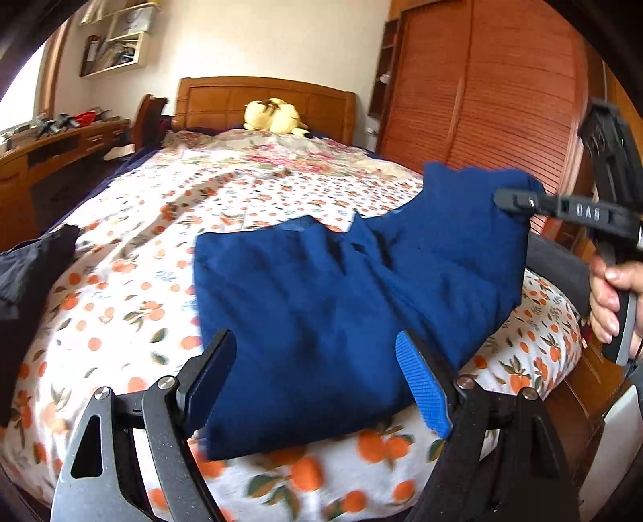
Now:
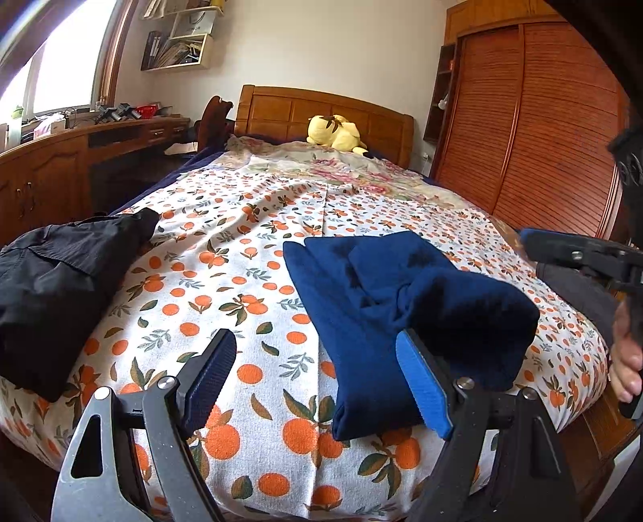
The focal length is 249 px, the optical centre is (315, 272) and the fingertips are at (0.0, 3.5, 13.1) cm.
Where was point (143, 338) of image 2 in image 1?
[59, 358]
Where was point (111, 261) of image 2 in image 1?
[31, 286]
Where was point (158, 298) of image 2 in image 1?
[73, 316]
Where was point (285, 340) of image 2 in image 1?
[179, 346]
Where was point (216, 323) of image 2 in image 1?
[117, 334]
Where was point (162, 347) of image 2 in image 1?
[73, 365]
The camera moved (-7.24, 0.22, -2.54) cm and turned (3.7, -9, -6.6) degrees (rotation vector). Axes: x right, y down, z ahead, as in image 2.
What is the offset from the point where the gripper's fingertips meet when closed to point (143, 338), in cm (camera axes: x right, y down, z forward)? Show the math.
Same point in image 1: (59, 358)
Lens distortion: too large to triangulate
Depth by eye ≈ 18.6 cm
Right of the camera ≈ -16.0 cm
Down from the camera ≈ 6.2 cm
From the fingertips = (right, down, depth) - fingertips = (-16.0, 6.2, 18.6) - (0.0, 3.5, 13.1) = (-16.0, 2.7, 5.5) cm
Is that point where the fingertips would close? no
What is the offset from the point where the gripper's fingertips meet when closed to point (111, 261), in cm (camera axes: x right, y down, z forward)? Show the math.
Same point in image 1: (31, 286)
Lens distortion: too large to triangulate
Depth by eye ≈ 21.4 cm
Right of the camera ≈ -23.4 cm
Down from the camera ≈ -1.2 cm
From the fingertips = (right, down, depth) - fingertips = (-23.4, -1.2, 21.4) - (0.0, 3.5, 13.1) = (-23.4, -4.7, 8.3) cm
Is that point where the fingertips would close? no
